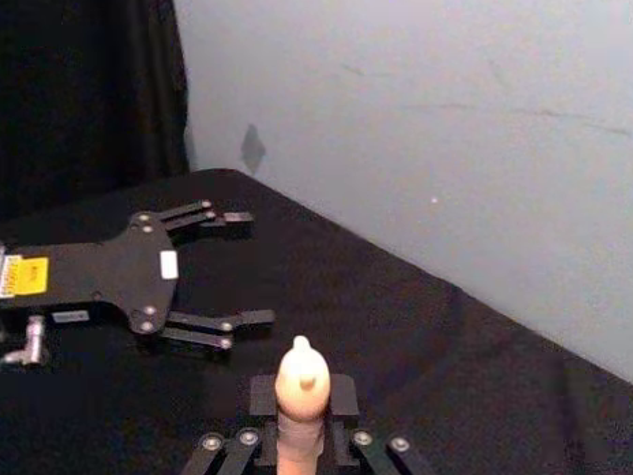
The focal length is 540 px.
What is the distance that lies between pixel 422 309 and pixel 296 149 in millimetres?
283

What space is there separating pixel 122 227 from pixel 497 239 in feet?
1.43

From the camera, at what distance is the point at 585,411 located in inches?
14.81

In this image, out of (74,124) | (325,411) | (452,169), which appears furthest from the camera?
(74,124)

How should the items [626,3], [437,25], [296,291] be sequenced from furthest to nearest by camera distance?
1. [296,291]
2. [437,25]
3. [626,3]

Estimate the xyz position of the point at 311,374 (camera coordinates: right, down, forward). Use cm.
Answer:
(-0.1, 3.7, 14.5)

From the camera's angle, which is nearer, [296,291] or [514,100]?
[514,100]

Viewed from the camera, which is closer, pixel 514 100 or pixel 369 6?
pixel 514 100

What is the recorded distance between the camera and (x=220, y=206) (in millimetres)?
701

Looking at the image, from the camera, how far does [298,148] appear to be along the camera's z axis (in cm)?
67.1

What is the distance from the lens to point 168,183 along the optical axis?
2.566ft

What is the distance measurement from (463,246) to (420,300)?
0.208 feet

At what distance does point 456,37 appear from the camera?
1.433 ft

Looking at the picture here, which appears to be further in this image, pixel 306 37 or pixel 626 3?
pixel 306 37

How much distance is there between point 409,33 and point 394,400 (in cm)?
30.8

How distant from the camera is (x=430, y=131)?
491mm

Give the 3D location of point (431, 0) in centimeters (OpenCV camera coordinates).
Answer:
(9.5, -19.6, 44.4)

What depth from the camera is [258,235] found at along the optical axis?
626mm

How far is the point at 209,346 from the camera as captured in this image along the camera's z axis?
0.28 m

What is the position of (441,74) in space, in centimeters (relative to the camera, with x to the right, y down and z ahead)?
(10.6, -13.9, 46.1)

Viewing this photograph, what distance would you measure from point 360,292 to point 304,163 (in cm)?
22.1

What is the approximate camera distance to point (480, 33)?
0.42 metres

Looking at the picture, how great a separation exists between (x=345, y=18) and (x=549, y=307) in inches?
12.91
